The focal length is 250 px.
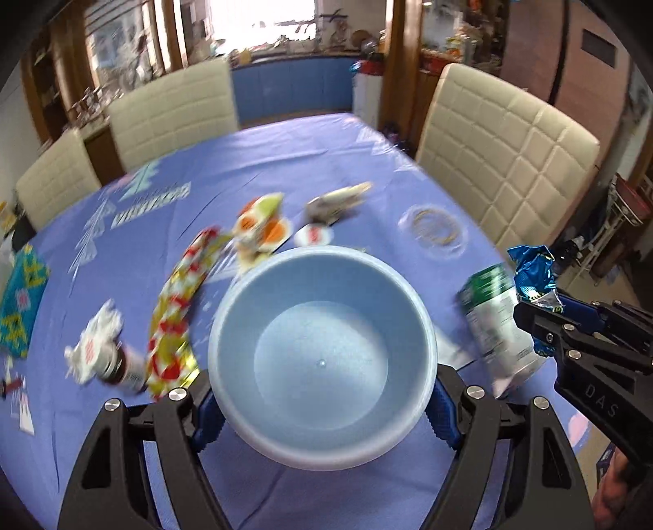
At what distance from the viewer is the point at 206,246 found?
24.2 centimetres

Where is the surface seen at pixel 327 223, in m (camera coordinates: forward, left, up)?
(0.297, -0.001, 0.064)

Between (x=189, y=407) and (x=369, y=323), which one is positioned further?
(x=369, y=323)

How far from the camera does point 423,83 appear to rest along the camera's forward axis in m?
1.229

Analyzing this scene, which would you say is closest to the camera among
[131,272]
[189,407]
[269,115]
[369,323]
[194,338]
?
[189,407]

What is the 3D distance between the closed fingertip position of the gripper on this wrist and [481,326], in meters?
0.158

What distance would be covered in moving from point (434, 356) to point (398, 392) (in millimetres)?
24

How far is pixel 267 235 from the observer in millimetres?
276

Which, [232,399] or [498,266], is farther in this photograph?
[498,266]

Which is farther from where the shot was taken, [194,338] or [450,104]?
[450,104]

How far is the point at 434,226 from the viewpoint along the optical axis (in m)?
0.296

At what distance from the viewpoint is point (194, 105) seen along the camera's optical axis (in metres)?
0.512

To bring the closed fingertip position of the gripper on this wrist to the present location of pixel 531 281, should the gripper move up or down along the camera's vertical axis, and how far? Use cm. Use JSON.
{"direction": "up", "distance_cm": 3.2}

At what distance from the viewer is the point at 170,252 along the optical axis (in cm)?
28.4

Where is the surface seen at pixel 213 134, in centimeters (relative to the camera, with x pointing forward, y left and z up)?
(59.6, 33.1, 42.0)

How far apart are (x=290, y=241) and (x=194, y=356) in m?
0.164

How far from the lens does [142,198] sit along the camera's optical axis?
36.9cm

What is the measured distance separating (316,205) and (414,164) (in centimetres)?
24.7

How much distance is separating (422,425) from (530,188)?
429 millimetres

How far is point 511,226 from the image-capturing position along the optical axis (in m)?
0.387

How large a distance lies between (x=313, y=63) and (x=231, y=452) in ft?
10.702

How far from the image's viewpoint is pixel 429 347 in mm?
89

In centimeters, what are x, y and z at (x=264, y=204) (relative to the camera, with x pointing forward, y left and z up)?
(27.1, 7.0, 8.3)

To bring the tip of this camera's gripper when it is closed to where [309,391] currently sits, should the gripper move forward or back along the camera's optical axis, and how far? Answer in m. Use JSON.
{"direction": "back", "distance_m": 0.024}

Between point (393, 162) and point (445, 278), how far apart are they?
0.809 ft

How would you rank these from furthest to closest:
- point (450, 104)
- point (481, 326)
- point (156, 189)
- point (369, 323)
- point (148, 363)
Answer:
point (450, 104) → point (156, 189) → point (481, 326) → point (148, 363) → point (369, 323)

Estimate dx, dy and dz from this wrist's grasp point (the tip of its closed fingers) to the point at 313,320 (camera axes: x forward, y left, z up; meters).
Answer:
(-0.007, 0.006, 0.013)
